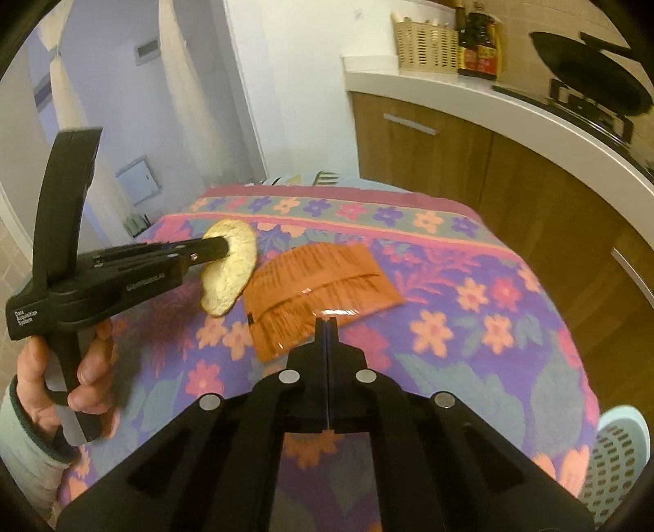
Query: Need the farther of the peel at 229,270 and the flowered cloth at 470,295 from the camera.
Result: peel
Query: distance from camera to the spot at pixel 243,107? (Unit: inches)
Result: 19.7
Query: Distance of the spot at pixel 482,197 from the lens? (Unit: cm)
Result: 34.4
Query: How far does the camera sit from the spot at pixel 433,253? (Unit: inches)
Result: 7.7
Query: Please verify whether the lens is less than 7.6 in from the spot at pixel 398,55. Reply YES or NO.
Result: NO
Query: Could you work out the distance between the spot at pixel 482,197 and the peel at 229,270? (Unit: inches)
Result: 15.1
